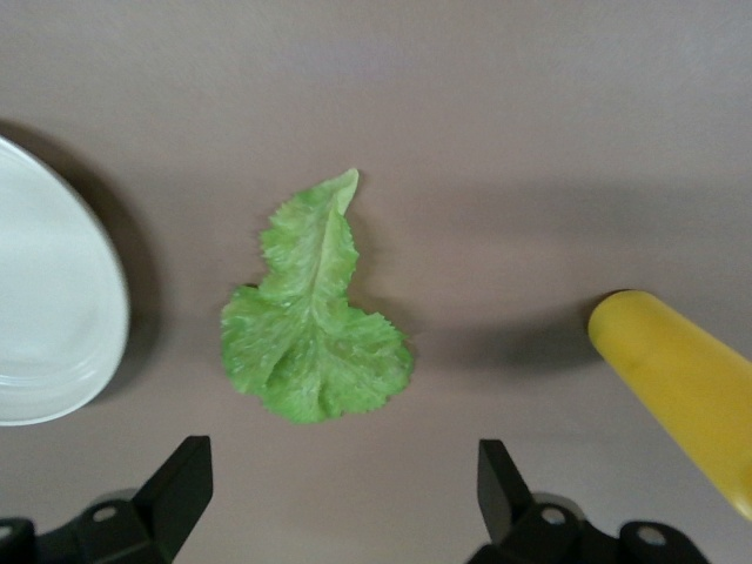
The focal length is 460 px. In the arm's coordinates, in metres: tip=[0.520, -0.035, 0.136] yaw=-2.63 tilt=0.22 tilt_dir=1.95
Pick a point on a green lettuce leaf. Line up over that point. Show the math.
Green lettuce leaf: pixel (313, 330)
Going straight down, the gripper lands at: (363, 323)
Gap right in the image ≈ -0.032 m
Gap up in the image ≈ -0.010 m
Image right, in the arm's axes = (cos(yaw), sin(yaw)) = (cos(-2.63), sin(-2.63)) = (-0.872, -0.490)
Image up, in the arm's axes = (-sin(yaw), cos(yaw)) = (0.490, -0.872)
Move = gap right × image right + gap up × image up = -0.032 × (-0.872, -0.490) + (-0.010) × (0.490, -0.872) = (0.023, 0.024) m
Goal = tip + move = (0.520, -0.035) + (0.023, 0.024) = (0.543, -0.011) m
Length of the move = √(0.023² + 0.024²) = 0.033 m
Already lined up (within 0.02 m)? 0.033 ≥ 0.02, so no
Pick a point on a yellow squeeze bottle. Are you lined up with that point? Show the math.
Yellow squeeze bottle: pixel (687, 388)
Going straight down, the gripper lands at: (363, 323)
Gap right in the image ≈ 0.147 m
Gap up in the image ≈ -0.001 m
Image right, in the arm's axes = (cos(yaw), sin(yaw)) = (cos(-2.63), sin(-2.63)) = (-0.872, -0.490)
Image up, in the arm's axes = (-sin(yaw), cos(yaw)) = (0.490, -0.872)
Move = gap right × image right + gap up × image up = 0.147 × (-0.872, -0.490) + (-0.001) × (0.490, -0.872) = (-0.129, -0.071) m
Goal = tip + move = (0.520, -0.035) + (-0.129, -0.071) = (0.391, -0.106) m
Length of the move = √((-0.129)² + (-0.071)²) = 0.147 m
Lined up (within 0.02 m)? 0.147 ≥ 0.02, so no
